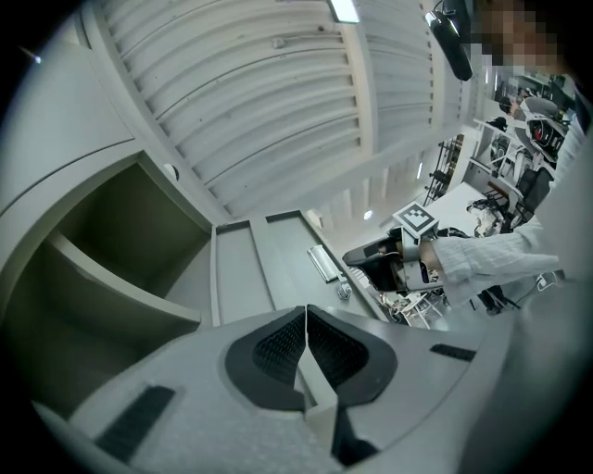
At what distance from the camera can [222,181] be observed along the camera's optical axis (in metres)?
1.186

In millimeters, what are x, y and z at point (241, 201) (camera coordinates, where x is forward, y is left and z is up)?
(1397, 629, 389)

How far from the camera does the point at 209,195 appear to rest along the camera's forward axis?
45.18 inches

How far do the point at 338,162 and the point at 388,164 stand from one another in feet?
2.258

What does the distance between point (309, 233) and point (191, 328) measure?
13.06 inches

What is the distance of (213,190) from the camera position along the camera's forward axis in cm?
119.4

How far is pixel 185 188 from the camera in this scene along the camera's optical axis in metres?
0.903

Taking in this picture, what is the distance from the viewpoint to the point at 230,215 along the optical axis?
1429mm

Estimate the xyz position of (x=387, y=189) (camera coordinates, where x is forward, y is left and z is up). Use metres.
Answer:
(5.095, -3.602, 2.018)

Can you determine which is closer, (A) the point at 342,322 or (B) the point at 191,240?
(A) the point at 342,322

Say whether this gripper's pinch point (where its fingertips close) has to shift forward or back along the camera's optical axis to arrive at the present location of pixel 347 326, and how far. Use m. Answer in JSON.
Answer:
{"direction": "back", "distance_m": 0.039}

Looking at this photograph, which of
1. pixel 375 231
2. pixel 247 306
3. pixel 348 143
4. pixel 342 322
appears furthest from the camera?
pixel 375 231

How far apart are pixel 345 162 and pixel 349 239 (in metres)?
5.324

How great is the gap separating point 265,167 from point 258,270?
1.285 m

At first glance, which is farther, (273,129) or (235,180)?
(235,180)

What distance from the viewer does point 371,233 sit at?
6.336 metres

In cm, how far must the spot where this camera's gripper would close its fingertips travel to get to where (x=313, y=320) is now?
1.7

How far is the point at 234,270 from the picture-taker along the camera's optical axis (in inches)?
10.53

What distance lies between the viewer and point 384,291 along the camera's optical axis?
0.243 m

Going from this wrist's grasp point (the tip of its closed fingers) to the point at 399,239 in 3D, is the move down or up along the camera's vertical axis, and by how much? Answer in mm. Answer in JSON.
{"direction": "up", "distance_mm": 51}

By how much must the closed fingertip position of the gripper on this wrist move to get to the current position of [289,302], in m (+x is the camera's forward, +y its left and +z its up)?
(0.116, 0.027, -0.057)

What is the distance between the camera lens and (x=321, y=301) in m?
0.234

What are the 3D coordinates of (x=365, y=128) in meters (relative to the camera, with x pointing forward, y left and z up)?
(1.235, -0.717, 1.217)

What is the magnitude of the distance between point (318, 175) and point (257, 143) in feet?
2.343

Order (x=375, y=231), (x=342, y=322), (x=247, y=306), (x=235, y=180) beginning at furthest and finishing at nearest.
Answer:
1. (x=375, y=231)
2. (x=235, y=180)
3. (x=247, y=306)
4. (x=342, y=322)

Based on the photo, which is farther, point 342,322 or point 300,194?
point 300,194

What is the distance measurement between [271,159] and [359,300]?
4.585ft
